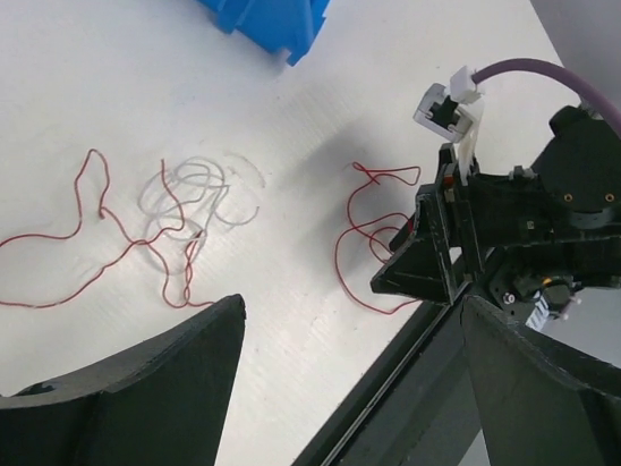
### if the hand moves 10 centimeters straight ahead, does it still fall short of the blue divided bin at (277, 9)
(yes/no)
yes

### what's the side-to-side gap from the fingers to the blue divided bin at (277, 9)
left: 6.1 centimeters

